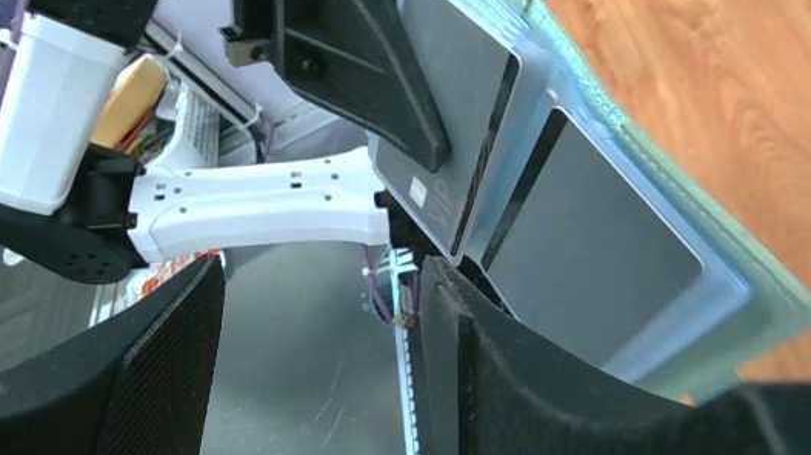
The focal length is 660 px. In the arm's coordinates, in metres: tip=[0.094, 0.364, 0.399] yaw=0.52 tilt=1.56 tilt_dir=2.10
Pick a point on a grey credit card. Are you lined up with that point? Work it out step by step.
Grey credit card: at (476, 66)
Spot straight below the gripper: below the picture
Gap right in the picture ≈ 0.037 m
Gap up in the picture ≈ 0.067 m
Picture right, in the arm's axes = (cos(yaw), sin(yaw)) = (cos(0.52), sin(0.52)) = (0.868, 0.497)
Picture up, in the arm's axes = (-sin(yaw), cos(yaw)) = (-0.497, 0.868)
Move = gap right * picture right + gap up * picture up = 0.037 * (0.868, 0.497) + 0.067 * (-0.497, 0.868) = (-0.001, 0.077) m
Target = tip + move = (0.094, 0.364) + (-0.001, 0.077) = (0.093, 0.441) m
Distance to move = sqrt((-0.001)^2 + 0.077^2) = 0.077 m
Lined up (within 0.02 m)? 0.077 >= 0.02, so no
